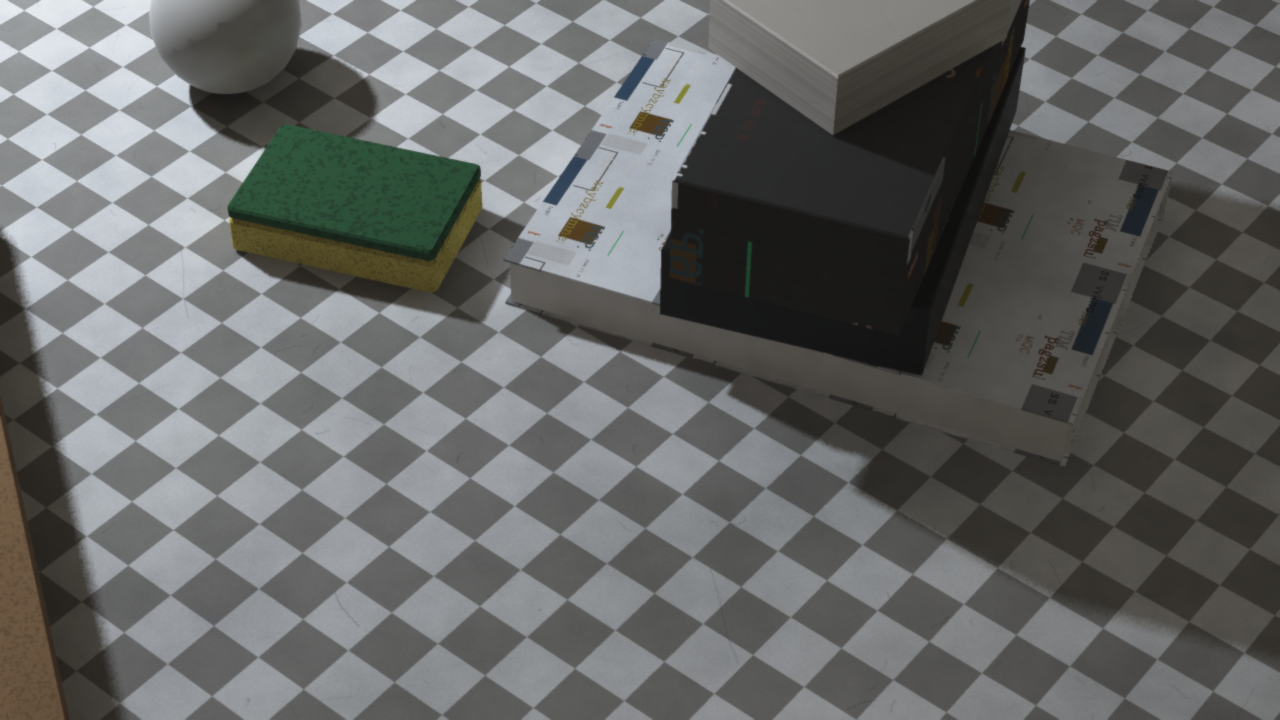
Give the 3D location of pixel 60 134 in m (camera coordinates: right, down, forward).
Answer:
(-0.256, -0.100, 1.072)

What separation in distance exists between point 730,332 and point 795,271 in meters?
0.072

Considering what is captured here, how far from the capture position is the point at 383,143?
3.511 ft

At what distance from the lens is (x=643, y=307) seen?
969 mm

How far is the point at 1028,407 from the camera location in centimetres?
92.3

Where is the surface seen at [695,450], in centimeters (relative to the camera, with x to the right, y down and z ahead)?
(2.1, 3.5, 93.8)

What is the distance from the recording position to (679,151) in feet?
3.379

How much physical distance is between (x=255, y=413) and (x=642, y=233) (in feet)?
0.567

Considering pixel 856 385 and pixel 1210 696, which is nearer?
pixel 1210 696

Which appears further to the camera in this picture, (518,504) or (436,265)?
(436,265)

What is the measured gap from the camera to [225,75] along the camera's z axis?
41.76 inches

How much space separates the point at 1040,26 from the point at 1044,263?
0.196 meters

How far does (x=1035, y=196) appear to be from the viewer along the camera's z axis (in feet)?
3.318

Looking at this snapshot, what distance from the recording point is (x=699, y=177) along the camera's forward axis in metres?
0.887

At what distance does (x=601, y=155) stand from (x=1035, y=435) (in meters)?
0.225

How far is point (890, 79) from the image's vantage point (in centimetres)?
90.9

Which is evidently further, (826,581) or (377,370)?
(377,370)

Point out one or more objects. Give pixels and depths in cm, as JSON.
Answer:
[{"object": "sponge", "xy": [356, 207], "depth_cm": 100.2}]
